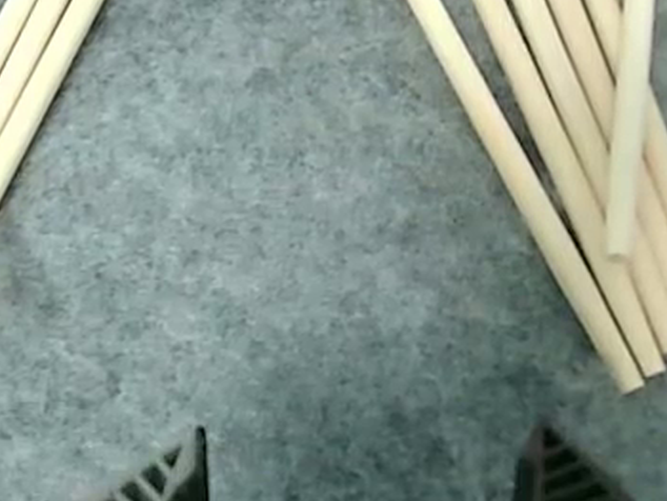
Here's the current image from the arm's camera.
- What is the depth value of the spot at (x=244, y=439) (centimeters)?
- 14.9cm
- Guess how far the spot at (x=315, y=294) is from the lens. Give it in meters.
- 0.156m
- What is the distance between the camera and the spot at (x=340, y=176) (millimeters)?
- 162mm
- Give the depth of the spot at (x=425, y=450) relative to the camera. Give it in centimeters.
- 14.9cm
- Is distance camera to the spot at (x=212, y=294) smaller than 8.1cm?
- no
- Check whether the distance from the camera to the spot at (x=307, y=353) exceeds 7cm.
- yes
